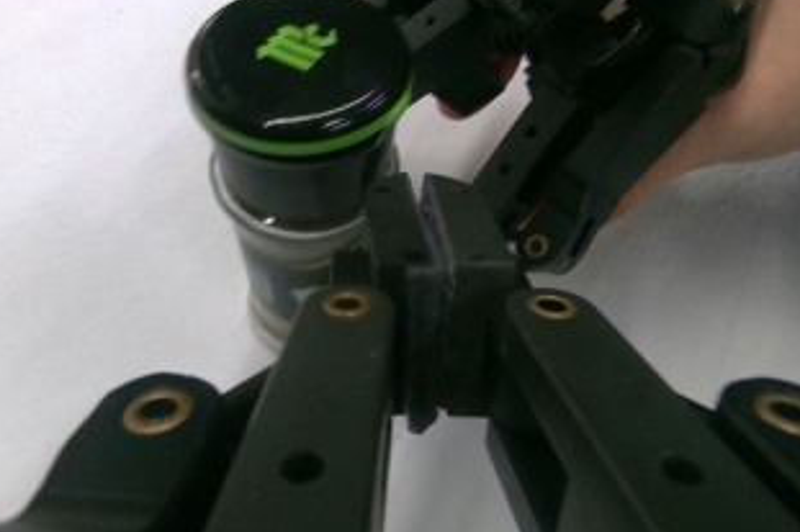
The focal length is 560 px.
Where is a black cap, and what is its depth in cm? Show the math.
Position in the image: (299, 55)
Edge pixels: (189, 71), (410, 71)
Span in pixels = 410 − 189 = 221 px
True span ≈ 3.9 cm
Distance from the camera = focal length × true span ÷ span in pixels = 560 × 3.9 ÷ 221 = 9.9 cm
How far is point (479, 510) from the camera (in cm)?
16.8
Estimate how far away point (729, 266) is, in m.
0.217
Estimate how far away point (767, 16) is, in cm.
13.5
